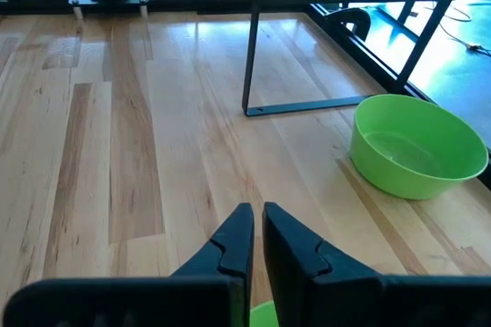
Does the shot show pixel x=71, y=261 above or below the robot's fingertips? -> below
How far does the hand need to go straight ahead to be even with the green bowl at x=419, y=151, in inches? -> ~8.3 in
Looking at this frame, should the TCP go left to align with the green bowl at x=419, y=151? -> no
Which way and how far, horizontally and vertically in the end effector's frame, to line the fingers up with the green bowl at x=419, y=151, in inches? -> 7.7 in to the right, 1.7 in down
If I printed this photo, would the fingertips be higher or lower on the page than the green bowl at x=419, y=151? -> lower
